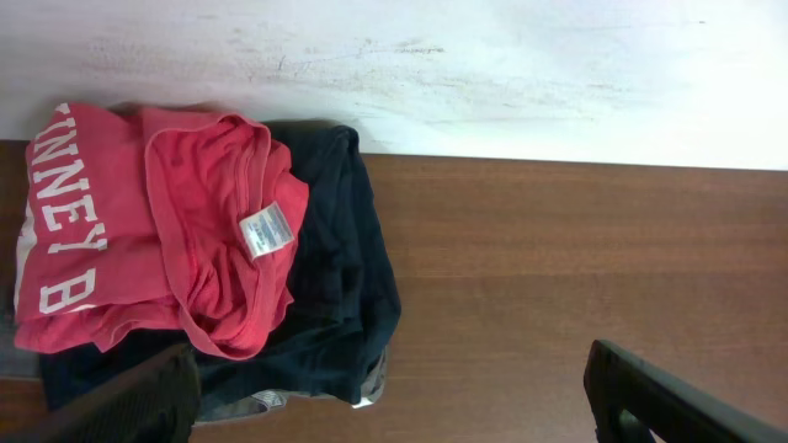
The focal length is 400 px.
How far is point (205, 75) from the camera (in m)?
0.326
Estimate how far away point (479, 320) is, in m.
0.429
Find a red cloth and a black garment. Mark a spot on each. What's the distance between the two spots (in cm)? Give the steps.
Red cloth: at (152, 179), depth ≈ 29.9 cm
Black garment: at (315, 361), depth ≈ 31.7 cm
Difference across the image ≈ 18.7 cm
Depth difference = 31.7 − 29.9 = 1.8 cm
Distance = √(difference across the image² + depth difference²) = √(18.7² + 1.8²) = 18.8 cm
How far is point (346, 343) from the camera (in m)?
0.326
